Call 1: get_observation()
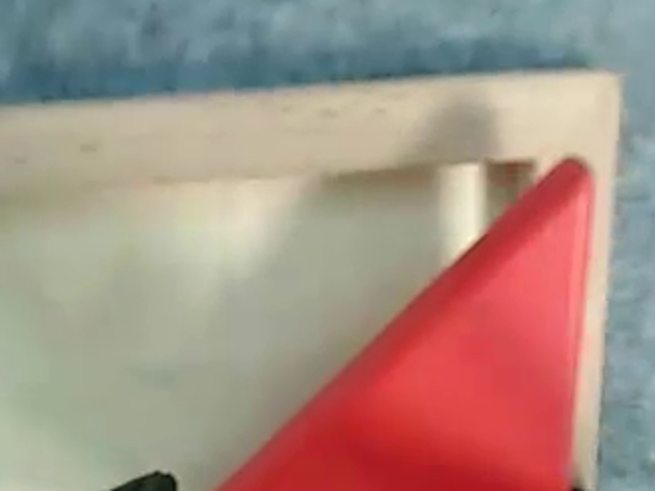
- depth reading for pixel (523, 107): 4 in
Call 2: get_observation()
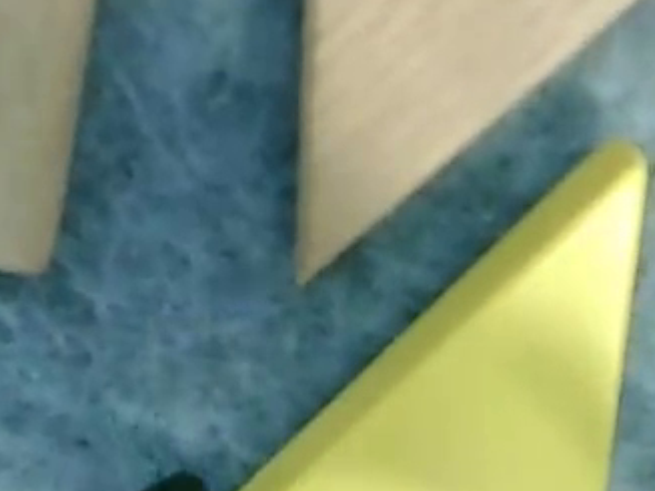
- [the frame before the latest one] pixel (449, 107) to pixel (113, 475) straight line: 3 in
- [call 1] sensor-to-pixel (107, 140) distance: 4 in
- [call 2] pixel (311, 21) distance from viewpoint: 3 in
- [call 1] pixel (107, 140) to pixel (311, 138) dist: 1 in
